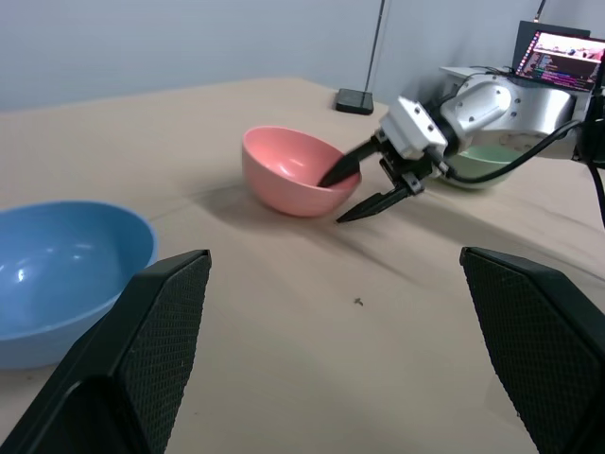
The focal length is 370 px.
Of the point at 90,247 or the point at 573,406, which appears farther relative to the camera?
the point at 90,247

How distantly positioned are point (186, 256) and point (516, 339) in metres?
0.077

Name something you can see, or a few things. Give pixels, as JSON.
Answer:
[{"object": "lit screen", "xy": [558, 48]}]

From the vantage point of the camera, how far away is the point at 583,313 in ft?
0.210

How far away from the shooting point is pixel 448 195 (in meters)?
0.475

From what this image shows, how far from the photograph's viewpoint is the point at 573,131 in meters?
0.331

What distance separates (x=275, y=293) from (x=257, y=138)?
0.191 m

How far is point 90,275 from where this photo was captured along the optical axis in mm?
278

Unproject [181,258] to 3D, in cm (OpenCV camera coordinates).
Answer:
(-3.0, 0.7, 9.2)

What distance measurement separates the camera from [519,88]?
347 mm

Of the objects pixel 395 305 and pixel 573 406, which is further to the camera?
pixel 395 305

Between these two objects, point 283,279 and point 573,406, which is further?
point 283,279

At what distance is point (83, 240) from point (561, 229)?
0.499 metres

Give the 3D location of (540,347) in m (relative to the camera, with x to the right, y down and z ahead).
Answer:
(0.045, 0.023, 0.069)

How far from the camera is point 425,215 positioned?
16.63 inches

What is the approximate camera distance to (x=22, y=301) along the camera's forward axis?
0.255 meters

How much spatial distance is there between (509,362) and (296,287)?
23.0 cm

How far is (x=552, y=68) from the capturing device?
149.6 centimetres
